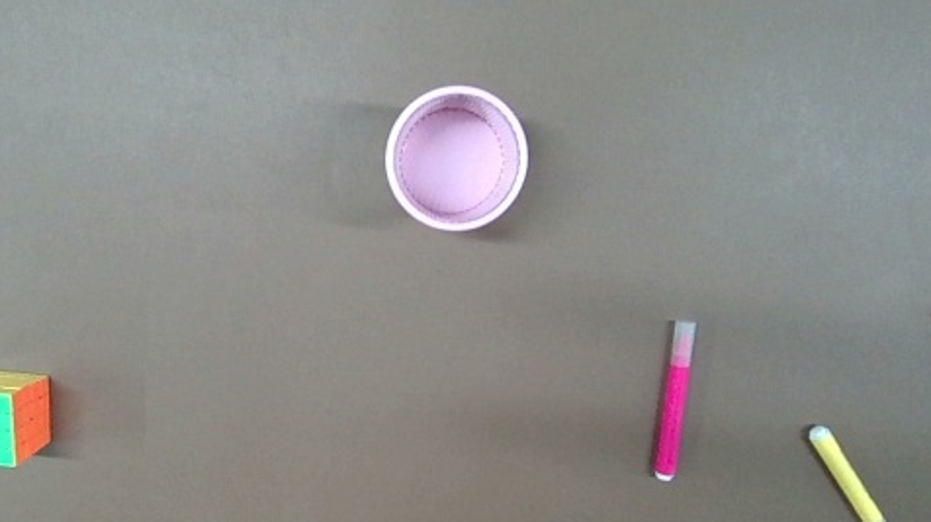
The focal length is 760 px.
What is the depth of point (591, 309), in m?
0.598
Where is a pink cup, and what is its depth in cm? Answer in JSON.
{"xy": [456, 149], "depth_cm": 56.6}
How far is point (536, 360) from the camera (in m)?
0.610
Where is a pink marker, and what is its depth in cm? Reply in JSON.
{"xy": [683, 333], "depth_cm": 59.4}
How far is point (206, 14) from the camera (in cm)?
55.6
